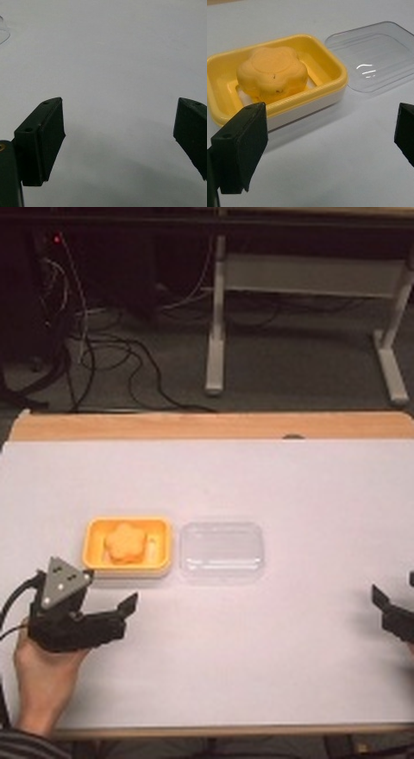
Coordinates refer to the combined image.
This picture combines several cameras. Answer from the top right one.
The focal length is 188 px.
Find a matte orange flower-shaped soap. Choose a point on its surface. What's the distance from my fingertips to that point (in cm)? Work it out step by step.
Where the fingertips would meet: pixel (329, 115), depth ≈ 11.4 cm
Matte orange flower-shaped soap: pixel (272, 73), depth ≈ 16.1 cm
Forward = object depth - fingertip depth = 16.1 - 11.4 = 4.7 cm
Right of the fingertips ≈ -4.5 cm
Down from the fingertips ≈ -3.3 cm
Total distance = √(forward² + right² + down²) = √(4.7² + (-4.5)² + (-3.3)²) = 7.3 cm
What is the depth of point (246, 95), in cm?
19.6
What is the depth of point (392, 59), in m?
0.265
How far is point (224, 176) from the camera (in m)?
0.067
